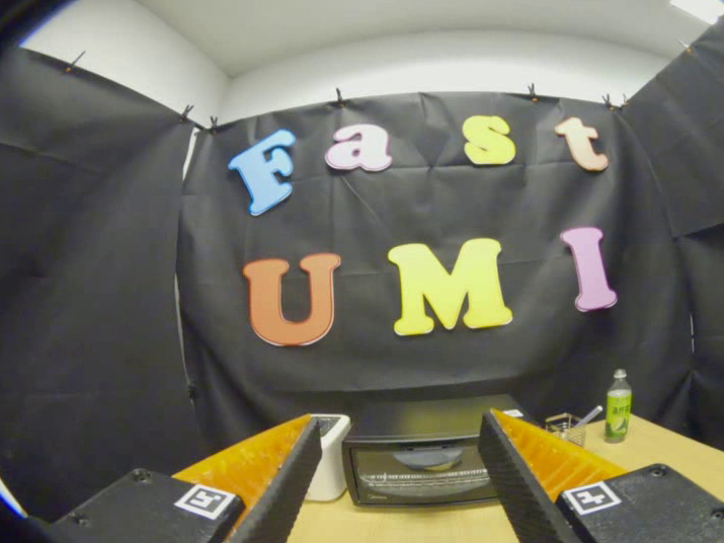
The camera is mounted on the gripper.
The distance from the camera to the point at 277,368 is 37.1in.
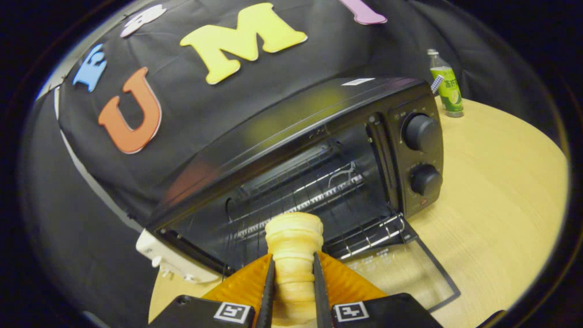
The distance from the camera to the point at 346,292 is 2.9in.
